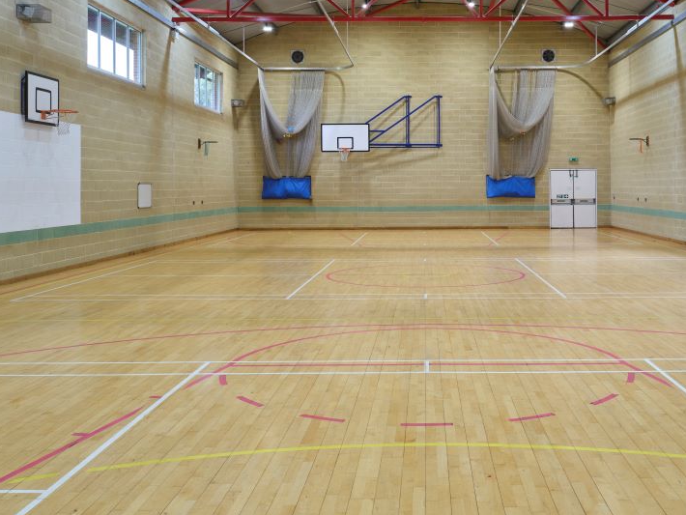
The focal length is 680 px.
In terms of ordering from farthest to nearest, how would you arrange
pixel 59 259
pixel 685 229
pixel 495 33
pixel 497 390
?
pixel 495 33 > pixel 685 229 > pixel 59 259 > pixel 497 390

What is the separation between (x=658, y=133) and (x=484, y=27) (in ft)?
22.4

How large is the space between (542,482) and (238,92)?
2026 cm

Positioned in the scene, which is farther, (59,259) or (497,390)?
(59,259)

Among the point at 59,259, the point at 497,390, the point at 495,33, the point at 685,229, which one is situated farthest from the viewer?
the point at 495,33

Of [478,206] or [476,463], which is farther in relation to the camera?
[478,206]

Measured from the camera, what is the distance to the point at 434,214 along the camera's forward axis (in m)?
21.8

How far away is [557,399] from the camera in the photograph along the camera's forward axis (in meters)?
4.88

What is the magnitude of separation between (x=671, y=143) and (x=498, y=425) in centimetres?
1429

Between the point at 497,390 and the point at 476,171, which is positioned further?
the point at 476,171

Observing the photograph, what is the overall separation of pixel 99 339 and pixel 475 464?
15.3ft

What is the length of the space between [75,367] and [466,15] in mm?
17671

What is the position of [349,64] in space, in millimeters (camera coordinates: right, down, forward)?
(275, -6262, 21448)

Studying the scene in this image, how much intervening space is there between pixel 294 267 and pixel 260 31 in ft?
38.9

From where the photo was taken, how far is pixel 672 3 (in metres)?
15.1

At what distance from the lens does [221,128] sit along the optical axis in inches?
831

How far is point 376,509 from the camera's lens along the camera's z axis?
11.1 ft

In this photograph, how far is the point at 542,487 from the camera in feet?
11.5

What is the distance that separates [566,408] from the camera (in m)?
4.68

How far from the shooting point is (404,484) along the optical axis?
3.63 meters

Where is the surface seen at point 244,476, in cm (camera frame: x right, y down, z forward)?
(-49, 113, 386)

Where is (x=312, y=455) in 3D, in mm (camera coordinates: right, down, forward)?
(-142, 1104, 4091)

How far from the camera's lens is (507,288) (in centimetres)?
991
